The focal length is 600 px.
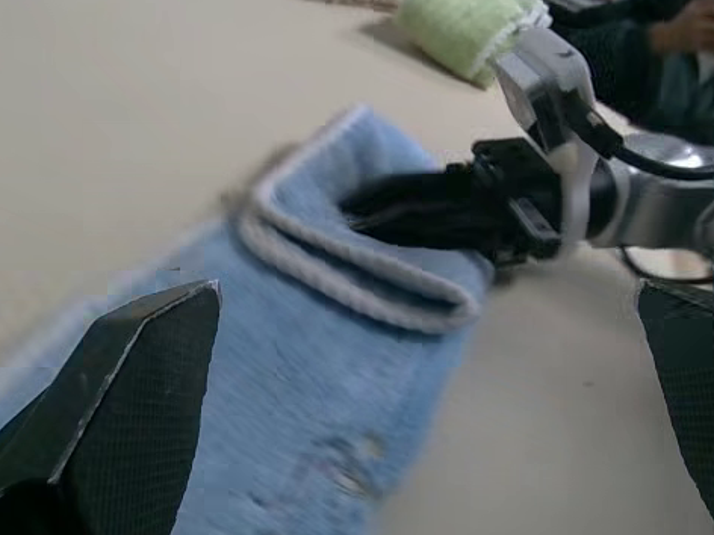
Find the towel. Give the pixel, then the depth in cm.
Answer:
(330, 398), 19.4 cm

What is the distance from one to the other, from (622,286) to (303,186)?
0.207 metres

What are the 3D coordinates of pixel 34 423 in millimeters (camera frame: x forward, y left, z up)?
(64, 34, -17)

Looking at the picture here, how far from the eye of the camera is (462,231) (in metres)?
0.281

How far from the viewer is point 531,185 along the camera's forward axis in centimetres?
28.1

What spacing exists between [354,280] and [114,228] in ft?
0.319

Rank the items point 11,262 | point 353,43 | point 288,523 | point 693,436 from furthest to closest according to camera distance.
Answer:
point 353,43
point 11,262
point 288,523
point 693,436

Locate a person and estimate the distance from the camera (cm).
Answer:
[705, 35], 97.7 cm

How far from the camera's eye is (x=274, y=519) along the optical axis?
15.7 cm

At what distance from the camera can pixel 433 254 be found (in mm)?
273

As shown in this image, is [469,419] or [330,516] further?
[469,419]

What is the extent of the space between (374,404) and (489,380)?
65 mm

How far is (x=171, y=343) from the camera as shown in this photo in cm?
8.5

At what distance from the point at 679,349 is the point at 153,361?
7.5 cm

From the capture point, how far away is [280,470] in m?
0.168

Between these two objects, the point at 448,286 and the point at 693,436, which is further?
the point at 448,286

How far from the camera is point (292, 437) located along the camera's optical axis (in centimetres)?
17.8

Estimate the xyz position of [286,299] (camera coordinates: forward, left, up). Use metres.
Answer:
(0.225, 0.026, -0.012)

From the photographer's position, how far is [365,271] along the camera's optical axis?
0.243m
